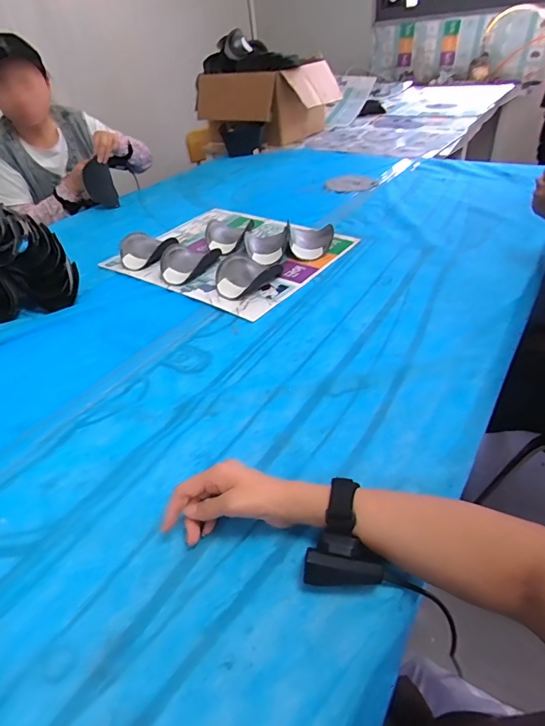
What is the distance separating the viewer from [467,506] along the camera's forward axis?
14.87 inches

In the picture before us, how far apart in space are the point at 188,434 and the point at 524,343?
790 millimetres

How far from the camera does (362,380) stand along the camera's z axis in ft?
2.018

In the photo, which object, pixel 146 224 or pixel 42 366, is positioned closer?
pixel 42 366

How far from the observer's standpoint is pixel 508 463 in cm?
137.5

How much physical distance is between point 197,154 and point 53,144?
1.224 metres

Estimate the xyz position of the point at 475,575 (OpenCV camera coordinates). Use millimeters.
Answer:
(163, 170, 343)

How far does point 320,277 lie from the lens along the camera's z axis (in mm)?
890

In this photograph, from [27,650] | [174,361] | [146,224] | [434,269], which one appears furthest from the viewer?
[146,224]

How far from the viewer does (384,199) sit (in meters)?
1.251

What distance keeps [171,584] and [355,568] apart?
177 mm

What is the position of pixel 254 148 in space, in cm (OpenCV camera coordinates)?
(-7.7, -92.3, 184.1)

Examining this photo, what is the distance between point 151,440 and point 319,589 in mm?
278

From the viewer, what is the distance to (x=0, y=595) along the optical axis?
0.428 meters

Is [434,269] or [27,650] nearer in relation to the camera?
[27,650]

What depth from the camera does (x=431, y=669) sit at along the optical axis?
549 mm

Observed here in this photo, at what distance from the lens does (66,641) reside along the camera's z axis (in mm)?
387

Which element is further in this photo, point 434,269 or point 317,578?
point 434,269

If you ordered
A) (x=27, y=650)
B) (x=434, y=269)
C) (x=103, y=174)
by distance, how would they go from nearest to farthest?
(x=27, y=650)
(x=434, y=269)
(x=103, y=174)

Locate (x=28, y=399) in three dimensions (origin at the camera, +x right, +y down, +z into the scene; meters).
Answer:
(-0.368, 0.055, 0.645)

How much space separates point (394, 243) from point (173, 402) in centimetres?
71.2

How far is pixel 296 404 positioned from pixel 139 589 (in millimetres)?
290

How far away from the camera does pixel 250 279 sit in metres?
0.851
